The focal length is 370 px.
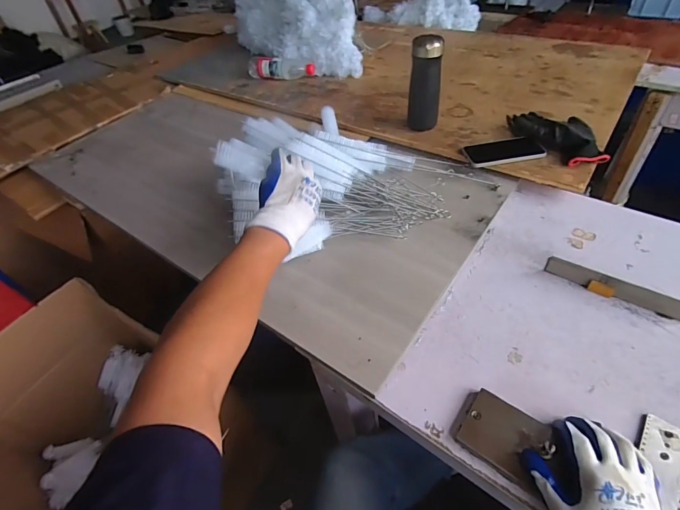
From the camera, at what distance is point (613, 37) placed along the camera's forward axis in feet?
4.146

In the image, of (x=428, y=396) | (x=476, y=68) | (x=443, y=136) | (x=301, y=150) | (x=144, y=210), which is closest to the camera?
(x=428, y=396)

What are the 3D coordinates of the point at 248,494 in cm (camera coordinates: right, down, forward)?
(-26.1, 68.5, 107.6)

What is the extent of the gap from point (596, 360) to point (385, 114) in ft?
2.481

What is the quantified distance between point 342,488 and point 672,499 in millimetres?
386

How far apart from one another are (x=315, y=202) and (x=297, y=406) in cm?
88.6

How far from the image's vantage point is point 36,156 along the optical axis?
1078 mm

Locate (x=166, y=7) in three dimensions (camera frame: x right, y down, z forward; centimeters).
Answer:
(-97.2, -139.1, 208.3)

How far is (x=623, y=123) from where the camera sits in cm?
119.9

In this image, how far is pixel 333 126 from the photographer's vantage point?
2.855 feet

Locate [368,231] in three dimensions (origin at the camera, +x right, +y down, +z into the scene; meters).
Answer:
(0.054, -0.044, 0.697)

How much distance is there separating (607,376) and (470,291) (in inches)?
8.54

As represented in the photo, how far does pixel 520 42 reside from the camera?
124.0 centimetres

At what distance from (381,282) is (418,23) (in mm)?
1324

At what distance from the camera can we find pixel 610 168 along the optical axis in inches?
50.46

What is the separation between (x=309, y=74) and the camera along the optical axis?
1227 mm

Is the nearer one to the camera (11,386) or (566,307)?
(566,307)

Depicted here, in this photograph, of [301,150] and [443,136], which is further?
[443,136]

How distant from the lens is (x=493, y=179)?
0.793 m

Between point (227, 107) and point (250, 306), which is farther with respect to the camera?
point (227, 107)

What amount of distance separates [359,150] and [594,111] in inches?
23.91

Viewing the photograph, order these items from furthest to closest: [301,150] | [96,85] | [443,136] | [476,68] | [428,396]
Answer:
[96,85]
[476,68]
[443,136]
[301,150]
[428,396]

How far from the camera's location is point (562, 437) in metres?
0.435
